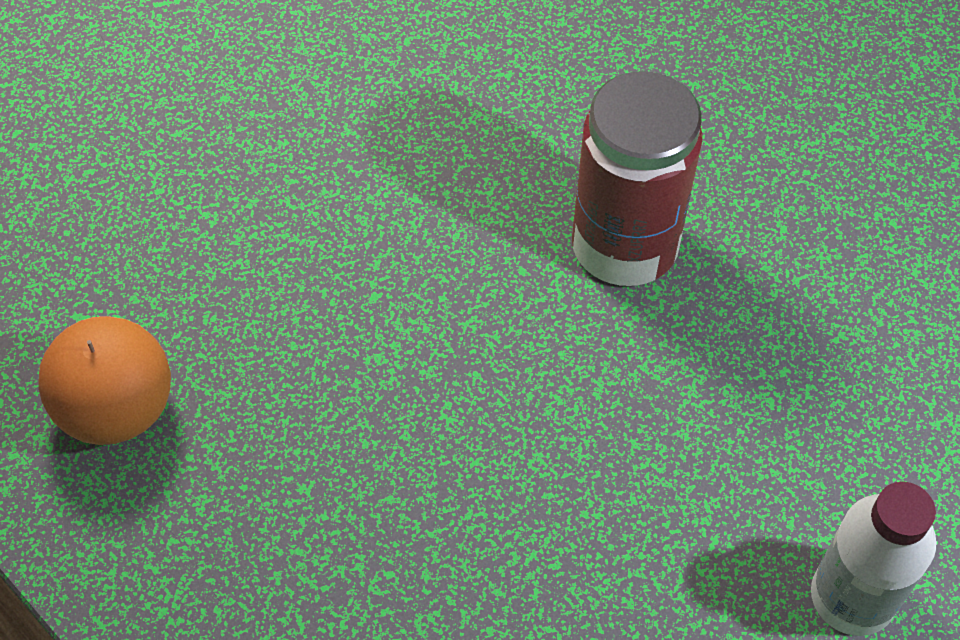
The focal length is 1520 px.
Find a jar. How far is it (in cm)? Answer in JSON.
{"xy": [635, 177], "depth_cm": 88.8}
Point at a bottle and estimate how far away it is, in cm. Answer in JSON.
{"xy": [875, 559], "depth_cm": 79.5}
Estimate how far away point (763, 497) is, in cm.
91.6
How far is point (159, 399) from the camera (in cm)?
90.1
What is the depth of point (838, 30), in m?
1.108
